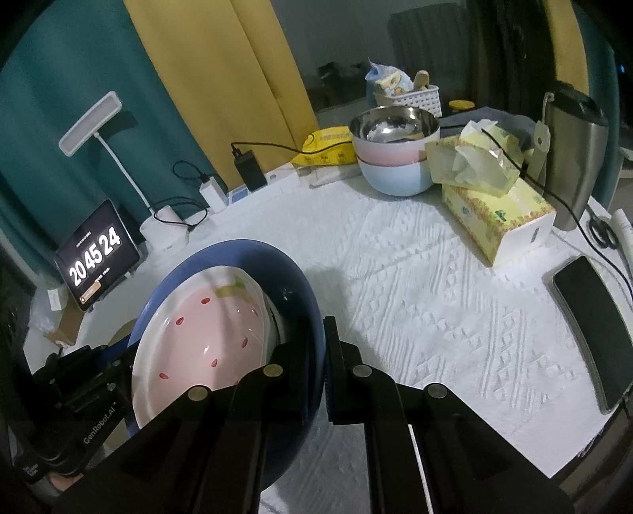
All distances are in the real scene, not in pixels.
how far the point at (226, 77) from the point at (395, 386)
0.453 m
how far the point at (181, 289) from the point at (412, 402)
0.159 m
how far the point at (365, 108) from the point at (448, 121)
0.388 m
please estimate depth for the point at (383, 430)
0.049 m
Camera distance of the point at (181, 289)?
0.156 m
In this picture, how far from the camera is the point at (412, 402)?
0.065 m
